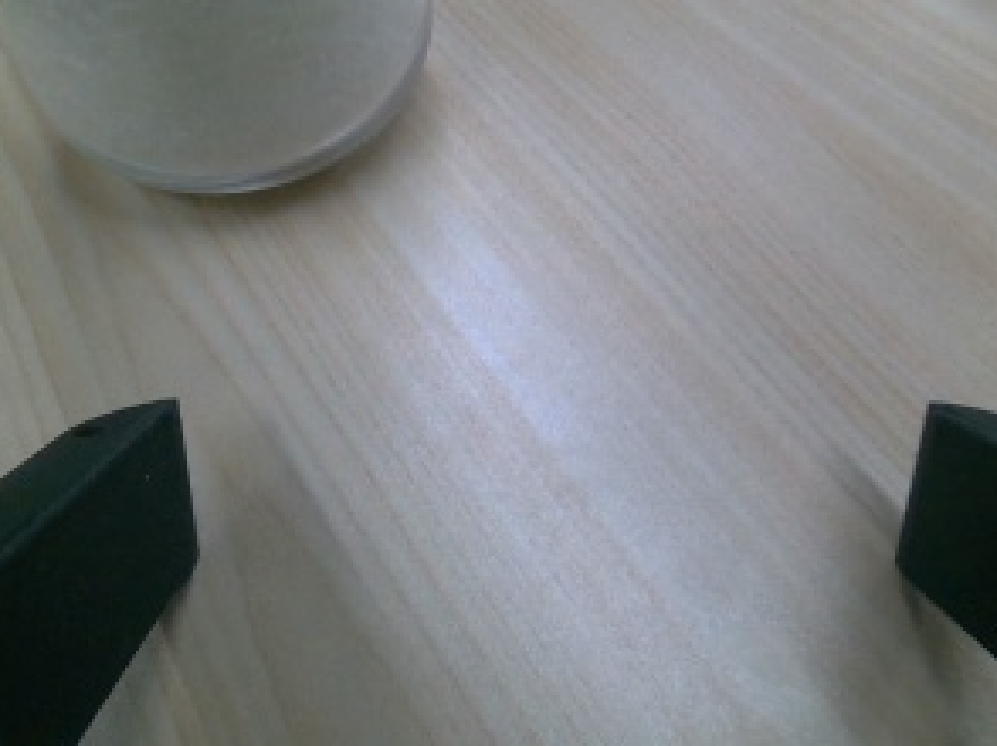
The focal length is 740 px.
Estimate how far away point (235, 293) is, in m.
0.165
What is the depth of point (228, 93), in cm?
14.8
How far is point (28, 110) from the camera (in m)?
0.191
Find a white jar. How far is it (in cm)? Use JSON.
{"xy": [215, 79], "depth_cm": 14.4}
